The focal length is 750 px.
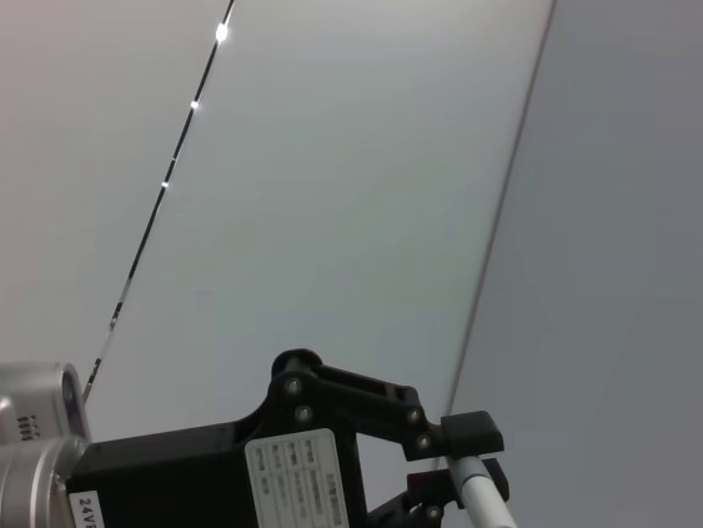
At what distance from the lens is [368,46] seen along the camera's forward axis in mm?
813

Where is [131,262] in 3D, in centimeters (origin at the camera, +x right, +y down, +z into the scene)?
(-19.9, -0.1, 68.6)

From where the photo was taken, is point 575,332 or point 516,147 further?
point 516,147

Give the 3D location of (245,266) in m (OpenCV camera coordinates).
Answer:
(-0.103, 0.002, 0.732)

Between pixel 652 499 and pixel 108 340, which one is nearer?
pixel 652 499

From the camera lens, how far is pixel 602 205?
71.2 centimetres

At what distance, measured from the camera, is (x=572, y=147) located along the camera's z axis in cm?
78.0

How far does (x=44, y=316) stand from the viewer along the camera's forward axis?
64.7 centimetres

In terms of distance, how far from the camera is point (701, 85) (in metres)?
0.656

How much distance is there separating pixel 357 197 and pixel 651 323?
31.5 centimetres

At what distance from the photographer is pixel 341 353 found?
2.502ft

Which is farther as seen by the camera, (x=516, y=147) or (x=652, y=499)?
(x=516, y=147)

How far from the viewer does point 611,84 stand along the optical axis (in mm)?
762

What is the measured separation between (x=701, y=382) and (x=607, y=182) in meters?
0.227

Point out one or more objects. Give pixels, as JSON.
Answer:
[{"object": "pen", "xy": [485, 517]}]

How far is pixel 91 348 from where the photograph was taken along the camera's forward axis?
2.174 feet

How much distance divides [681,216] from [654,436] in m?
0.182

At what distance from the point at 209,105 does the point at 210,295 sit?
18.5cm
